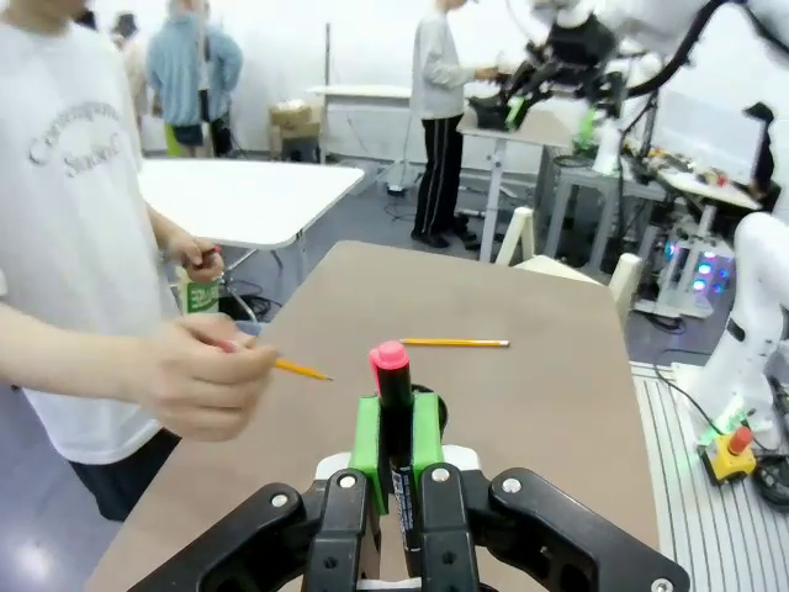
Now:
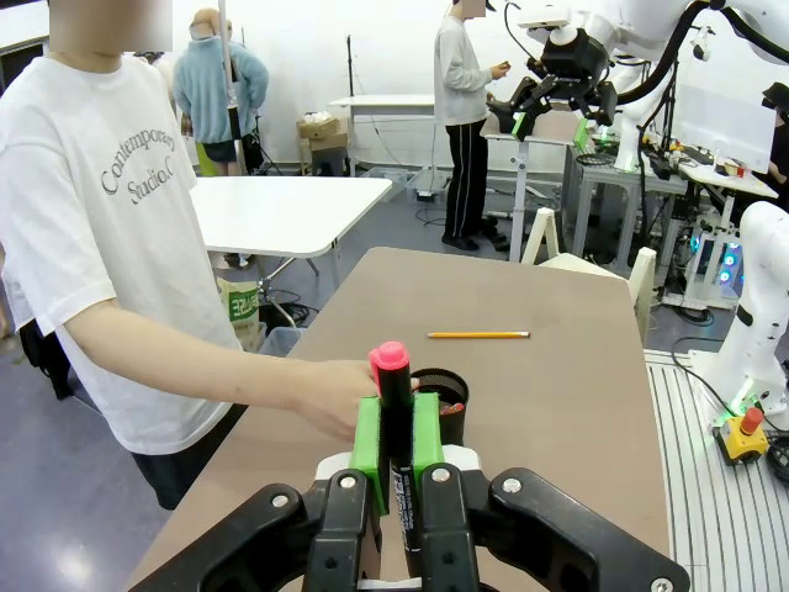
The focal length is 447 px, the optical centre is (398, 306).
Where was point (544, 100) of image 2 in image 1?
[545, 86]
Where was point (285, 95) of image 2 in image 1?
[259, 81]
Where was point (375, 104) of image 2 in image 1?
[350, 93]
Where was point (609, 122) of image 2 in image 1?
[617, 115]
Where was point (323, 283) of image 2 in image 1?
[287, 275]
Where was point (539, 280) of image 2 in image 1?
[519, 283]
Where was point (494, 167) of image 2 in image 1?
[468, 164]
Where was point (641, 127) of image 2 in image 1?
[623, 131]
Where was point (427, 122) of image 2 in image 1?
[402, 115]
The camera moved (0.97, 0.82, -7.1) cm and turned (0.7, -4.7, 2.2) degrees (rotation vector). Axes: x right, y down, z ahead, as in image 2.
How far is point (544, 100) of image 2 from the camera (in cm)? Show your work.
Same point in image 1: (545, 86)
Lens distortion: too large to triangulate
Depth by eye ≈ 55.1 cm
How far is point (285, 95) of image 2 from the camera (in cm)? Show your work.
Same point in image 1: (259, 81)
Lens distortion: too large to triangulate
Depth by eye ≈ 424.5 cm
